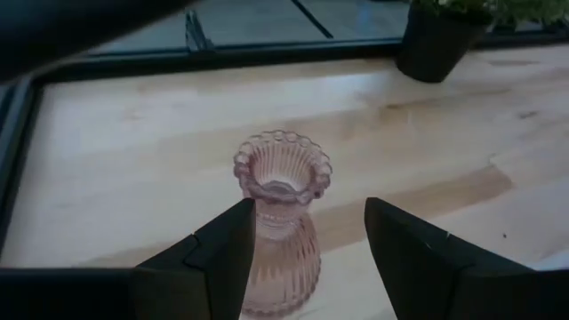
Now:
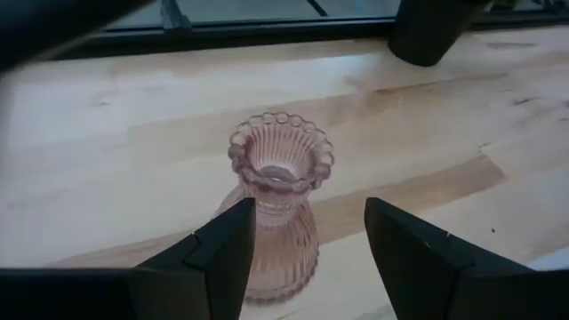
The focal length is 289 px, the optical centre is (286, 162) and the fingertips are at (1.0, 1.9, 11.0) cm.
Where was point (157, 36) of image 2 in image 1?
[184, 57]
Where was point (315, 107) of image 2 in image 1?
[328, 121]
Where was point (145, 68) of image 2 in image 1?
[171, 86]
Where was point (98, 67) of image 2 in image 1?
[129, 85]
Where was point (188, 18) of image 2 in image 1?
[211, 41]
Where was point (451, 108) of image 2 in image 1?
[458, 122]
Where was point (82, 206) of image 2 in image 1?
[115, 210]
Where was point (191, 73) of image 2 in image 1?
[213, 90]
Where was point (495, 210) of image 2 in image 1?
[505, 216]
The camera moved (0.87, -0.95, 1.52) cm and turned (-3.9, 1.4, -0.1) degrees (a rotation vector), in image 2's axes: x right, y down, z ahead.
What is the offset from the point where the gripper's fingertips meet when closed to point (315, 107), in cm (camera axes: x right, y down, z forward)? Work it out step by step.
Same point in image 1: (328, 121)
Lens distortion: small
Without the rotation = (328, 121) rotated by (3.9, -1.4, 0.1) degrees = (321, 101)
Shift in x = 321 - 315 = 6 px, too small to triangulate
Depth by eye ≈ 27.6 cm
Right of the camera = (x - centre x) × depth / focal length = (315 - 286) × 27.6 / 289 = 2.8 cm
Down from the camera = (y - centre y) × depth / focal length = (107 - 162) × 27.6 / 289 = -5.3 cm
Offset = (right, down, depth) - fingertips = (2.8, -5.3, 27.6) - (1.0, 1.9, 11.0) = (1.8, -7.2, 16.6) cm
Between the fingers? no
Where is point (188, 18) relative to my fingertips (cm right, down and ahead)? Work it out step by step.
Same point in image 1: (211, 41)
Lens distortion: small, but the point shifts too little to triangulate reliably
Depth by eye ≈ 28.8 cm
Right of the camera ≈ -9.9 cm
Down from the camera ≈ -14.5 cm
Offset = (right, down, depth) - fingertips = (-9.9, -14.5, 28.8) - (1.0, 1.9, 11.0) = (-10.9, -16.4, 17.8) cm
Between the fingers? no
